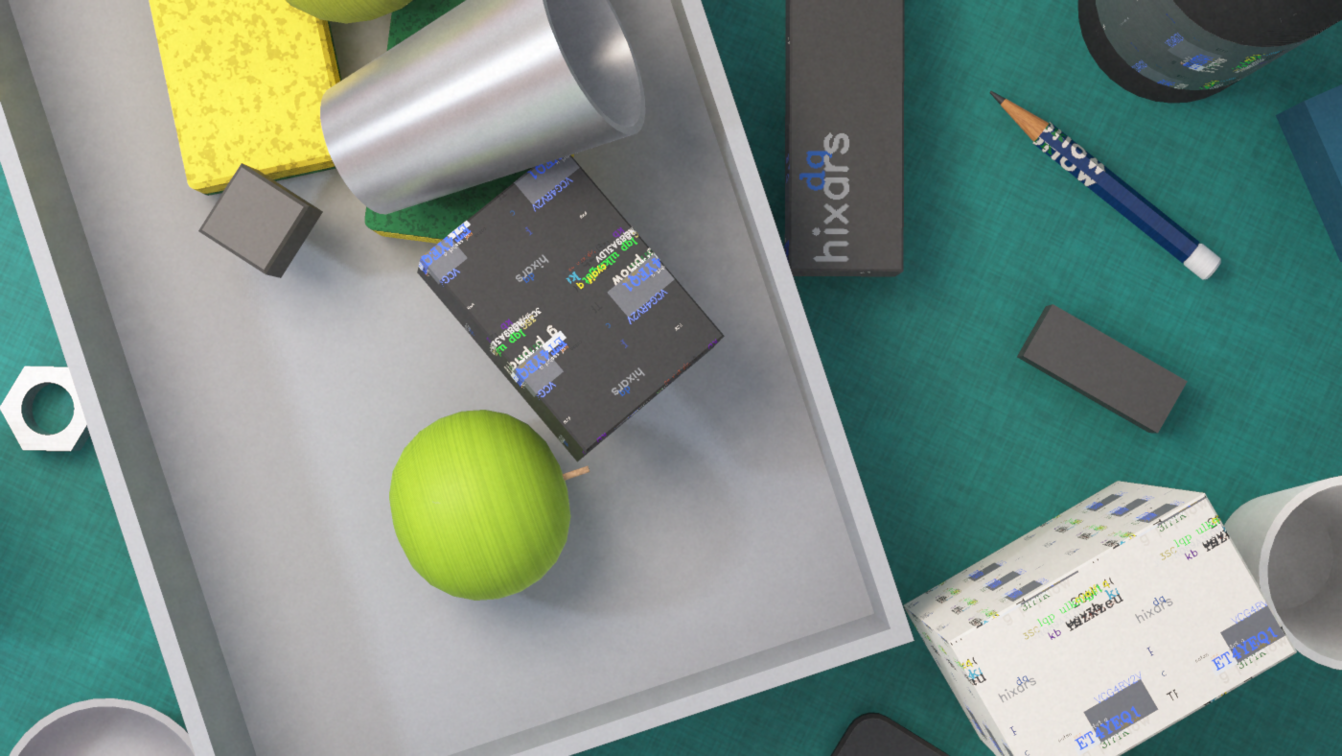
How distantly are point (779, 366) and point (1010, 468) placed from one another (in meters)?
0.099

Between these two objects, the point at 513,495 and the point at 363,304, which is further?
the point at 363,304

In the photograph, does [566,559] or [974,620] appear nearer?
[974,620]

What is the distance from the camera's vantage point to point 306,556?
0.982 meters

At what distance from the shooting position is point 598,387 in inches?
35.67

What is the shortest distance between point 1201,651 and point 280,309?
0.382 metres

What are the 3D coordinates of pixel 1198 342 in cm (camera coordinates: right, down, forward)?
(20.7, -1.4, 98.6)

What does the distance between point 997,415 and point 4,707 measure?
0.406 m

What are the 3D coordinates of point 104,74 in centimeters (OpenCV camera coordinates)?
(-22.2, -11.9, 98.5)

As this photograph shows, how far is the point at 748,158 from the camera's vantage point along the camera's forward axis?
2.993ft

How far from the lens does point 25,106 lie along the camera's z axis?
3.125 ft

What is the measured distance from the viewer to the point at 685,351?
2.995 feet

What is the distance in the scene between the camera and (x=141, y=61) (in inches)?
38.77

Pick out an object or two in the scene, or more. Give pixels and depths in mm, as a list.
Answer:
- box (1100,626): 823 mm

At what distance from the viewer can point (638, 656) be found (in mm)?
981

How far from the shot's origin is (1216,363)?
0.986m

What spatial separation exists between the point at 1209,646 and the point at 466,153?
1.003 ft

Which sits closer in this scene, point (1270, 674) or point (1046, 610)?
point (1046, 610)
